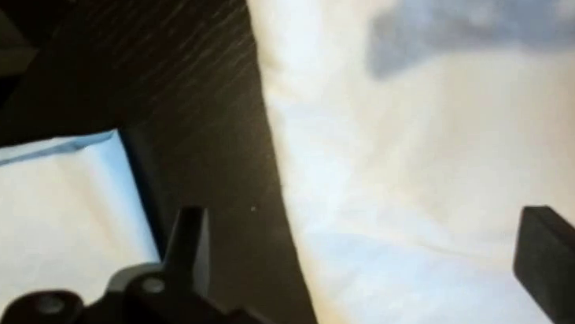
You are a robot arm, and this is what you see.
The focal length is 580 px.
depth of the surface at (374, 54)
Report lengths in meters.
around 0.217m
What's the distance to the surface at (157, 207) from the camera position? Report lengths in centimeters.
around 30.4cm
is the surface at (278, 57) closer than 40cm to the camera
yep
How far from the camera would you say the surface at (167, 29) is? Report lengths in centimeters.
around 26.5cm
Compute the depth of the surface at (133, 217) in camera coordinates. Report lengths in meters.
around 0.297m
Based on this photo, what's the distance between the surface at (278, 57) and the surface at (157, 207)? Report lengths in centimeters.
around 12.0cm
